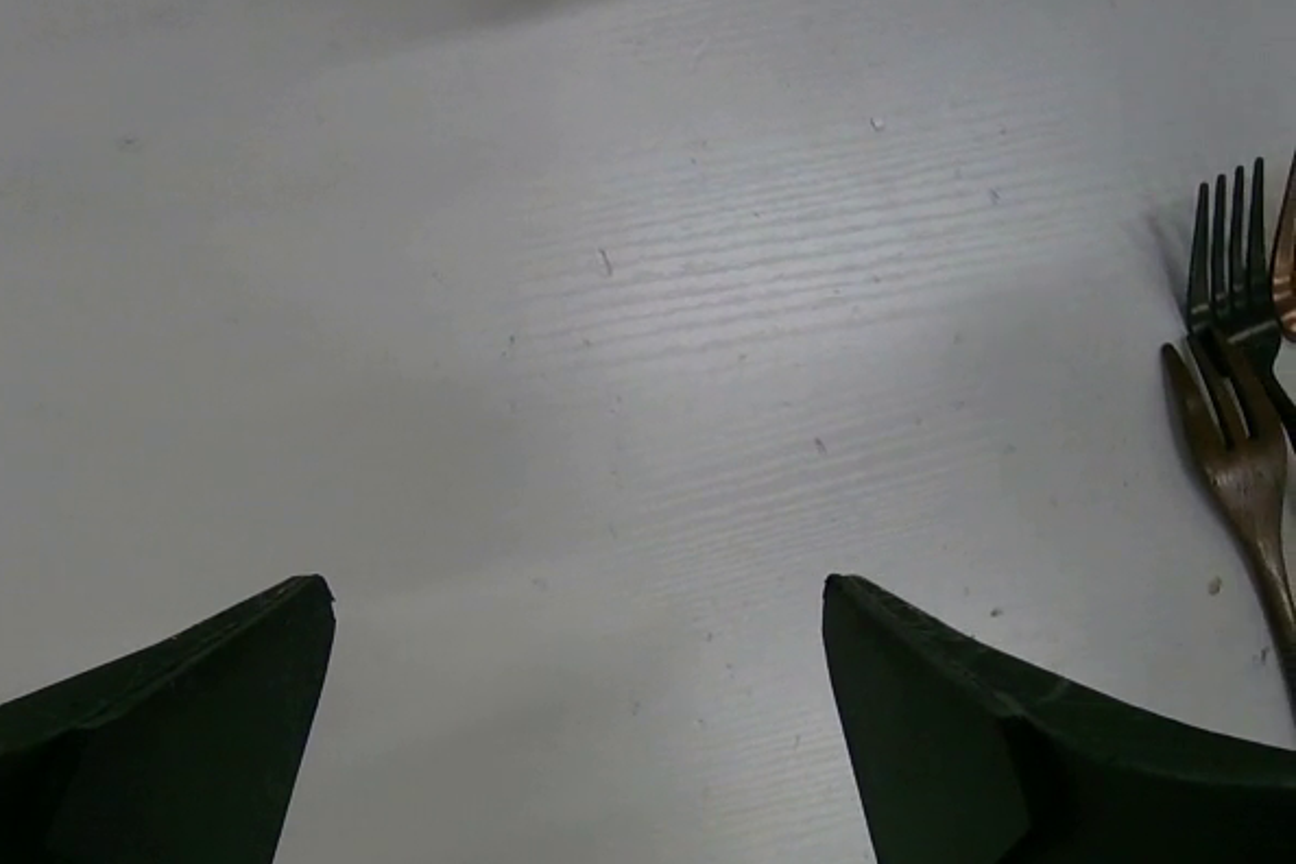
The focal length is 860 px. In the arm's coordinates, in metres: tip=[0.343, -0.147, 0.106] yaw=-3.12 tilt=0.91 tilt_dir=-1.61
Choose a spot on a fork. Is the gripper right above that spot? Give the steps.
Fork: pixel (1240, 446)
Going straight down, the gripper lands at: (561, 563)
Error right in the image ≈ 0.199 m
Error up in the image ≈ 0.032 m
Image right, in the arm's axes = (cos(yaw), sin(yaw)) = (cos(-3.12), sin(-3.12)) = (-1.000, -0.022)
Image up, in the arm's axes = (-sin(yaw), cos(yaw)) = (0.022, -1.000)
Move = error right * image right + error up * image up = 0.199 * (-1.000, -0.022) + 0.032 * (0.022, -1.000) = (-0.198, -0.036) m
Goal = tip + move = (0.343, -0.147) + (-0.198, -0.036) = (0.145, -0.183) m
Length of the move = sqrt((-0.198)^2 + (-0.036)^2) = 0.201 m
Lined up (within 0.02 m)? 0.201 >= 0.02, so no
